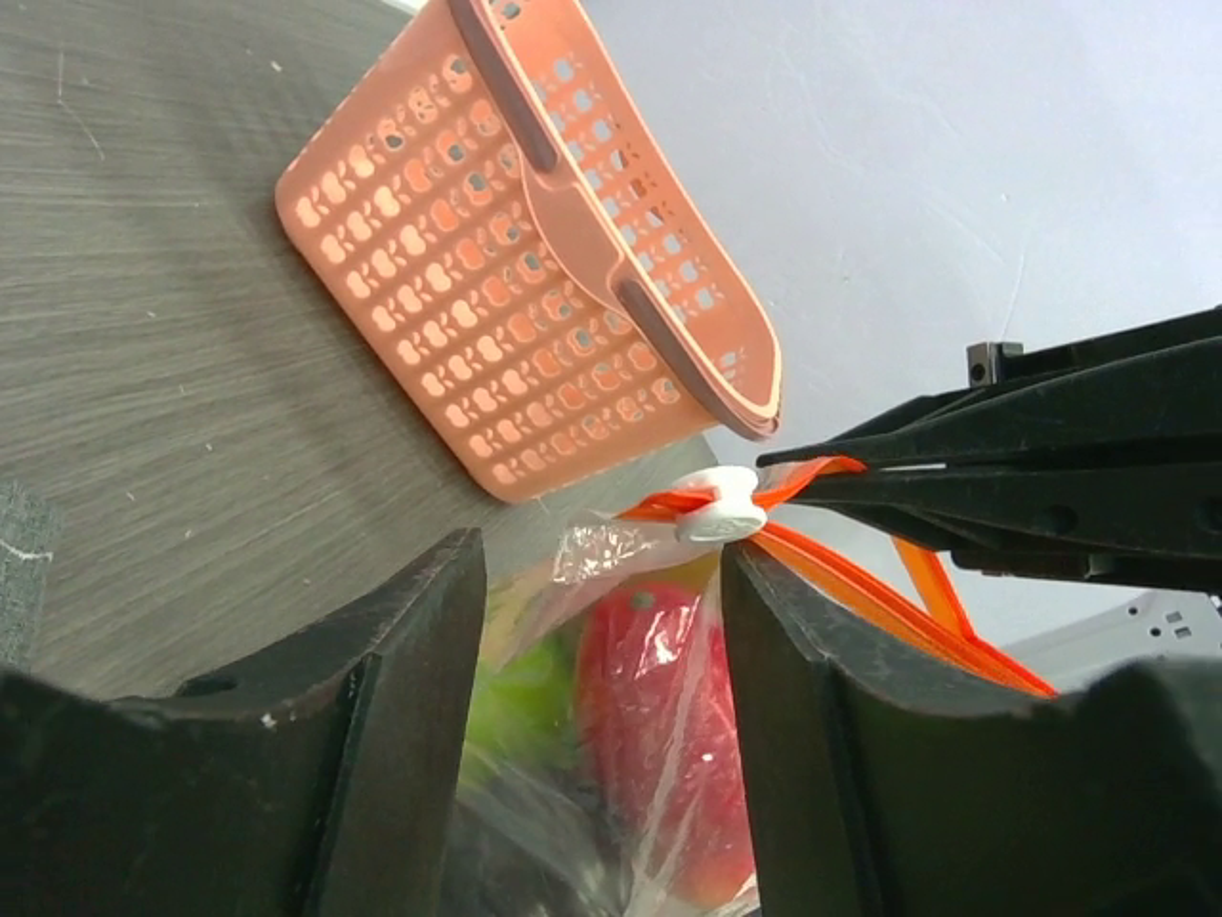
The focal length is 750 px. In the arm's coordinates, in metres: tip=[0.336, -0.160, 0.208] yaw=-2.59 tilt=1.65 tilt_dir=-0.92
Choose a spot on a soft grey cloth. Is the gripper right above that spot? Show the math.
Soft grey cloth: pixel (27, 516)
Where the gripper would land: (116, 799)
Error right in the picture ≈ -0.070 m
Error up in the picture ≈ 0.057 m
Picture right, in the arm's axes = (cos(yaw), sin(yaw)) = (cos(-2.59), sin(-2.59)) = (-0.852, -0.524)
Picture up, in the arm's axes = (-sin(yaw), cos(yaw)) = (0.524, -0.852)
Move = error right × picture right + error up × picture up = -0.070 × (-0.852, -0.524) + 0.057 × (0.524, -0.852) = (0.090, -0.012) m
Target = tip + move = (0.336, -0.160) + (0.090, -0.012) = (0.426, -0.172) m
Distance to move = √(0.090² + (-0.012)²) = 0.091 m
Lined up (within 0.02 m)? 0.091 ≥ 0.02, so no
